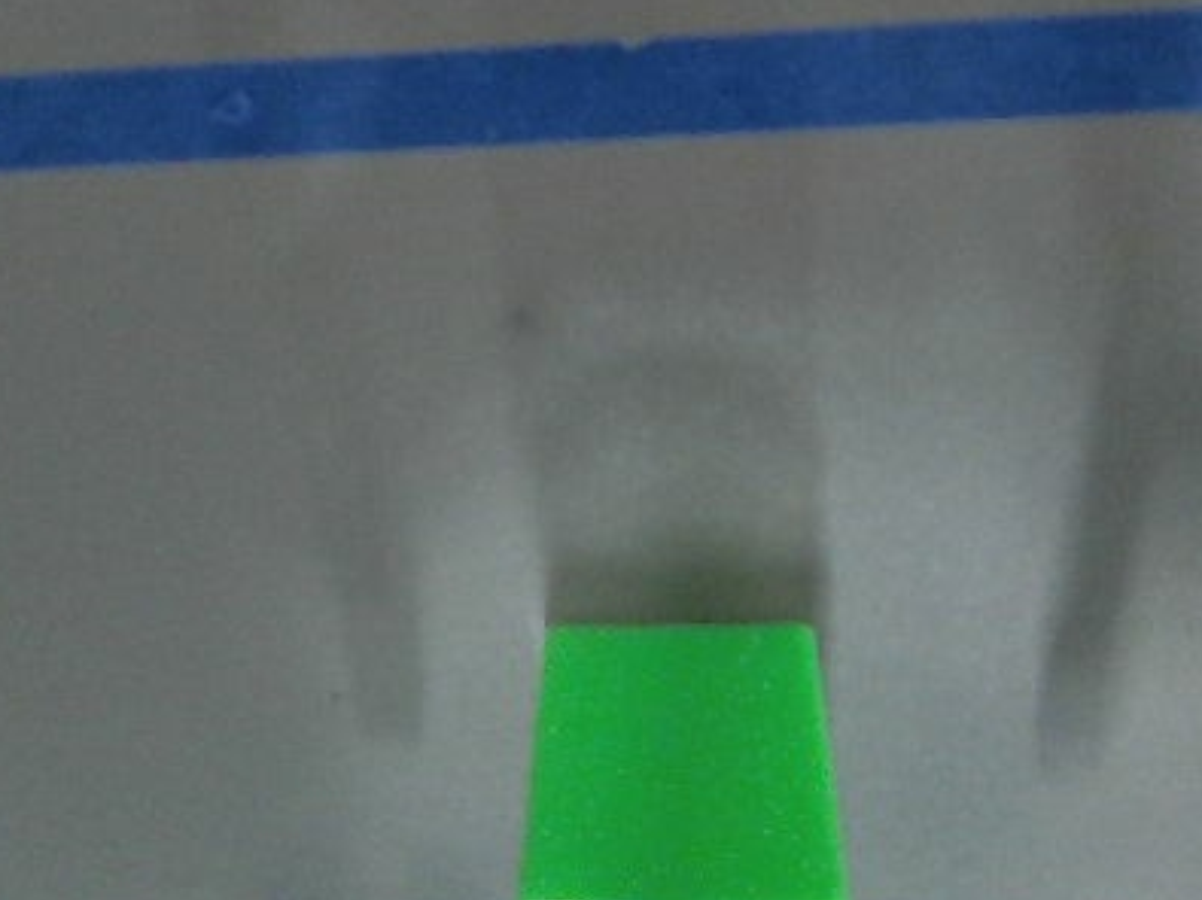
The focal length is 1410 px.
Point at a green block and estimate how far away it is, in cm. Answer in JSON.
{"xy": [686, 840], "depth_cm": 13.8}
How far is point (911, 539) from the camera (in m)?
0.160
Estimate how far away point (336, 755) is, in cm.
18.0
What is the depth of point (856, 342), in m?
0.148
